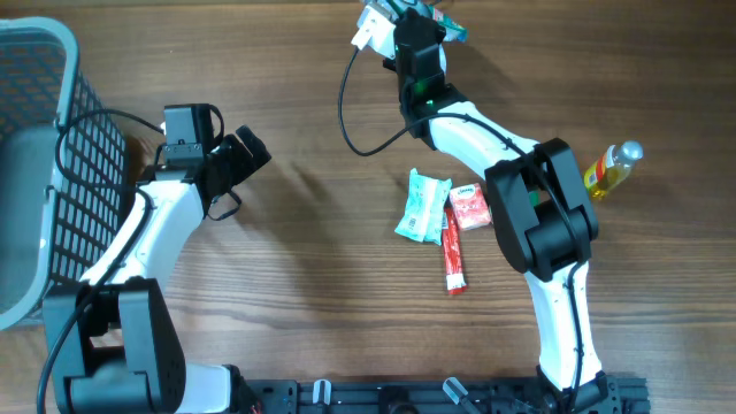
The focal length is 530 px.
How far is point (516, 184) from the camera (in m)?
0.546
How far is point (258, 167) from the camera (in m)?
0.802
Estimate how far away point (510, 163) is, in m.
0.555
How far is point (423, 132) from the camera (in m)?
0.747
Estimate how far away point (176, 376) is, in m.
0.472
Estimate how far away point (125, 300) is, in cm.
43.0
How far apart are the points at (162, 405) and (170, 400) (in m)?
0.014
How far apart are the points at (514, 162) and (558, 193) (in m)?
0.074
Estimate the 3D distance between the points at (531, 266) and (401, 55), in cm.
34.4
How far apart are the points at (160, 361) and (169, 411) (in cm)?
4.7
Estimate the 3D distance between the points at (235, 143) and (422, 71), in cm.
29.5
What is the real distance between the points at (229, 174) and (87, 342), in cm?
33.6
